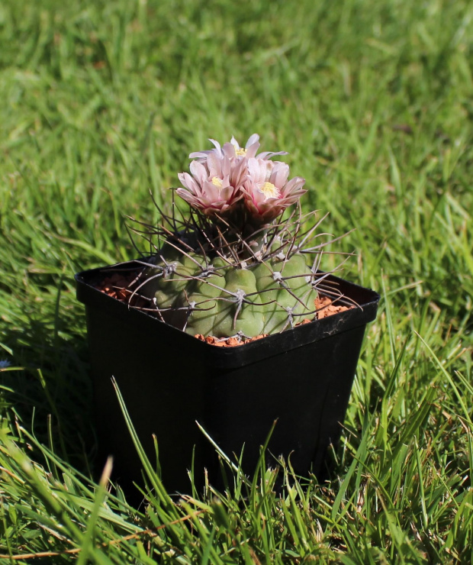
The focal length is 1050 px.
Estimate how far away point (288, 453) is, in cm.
38.1
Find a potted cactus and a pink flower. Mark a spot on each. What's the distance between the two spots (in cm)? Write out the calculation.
Potted cactus: pixel (226, 327), depth ≈ 35.5 cm
Pink flower: pixel (236, 150), depth ≈ 36.8 cm
Offset in the image plane ≈ 6.2 cm
Depth offset = 36.8 - 35.5 = 1.3 cm
Total distance = √(offset in the image plane² + depth offset²) = √(6.2² + 1.3²) = 6.3 cm
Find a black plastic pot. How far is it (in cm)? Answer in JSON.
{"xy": [220, 386], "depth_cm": 34.8}
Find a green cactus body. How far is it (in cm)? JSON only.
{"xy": [230, 293], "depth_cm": 35.3}
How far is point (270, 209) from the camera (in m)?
0.358
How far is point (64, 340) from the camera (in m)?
0.454
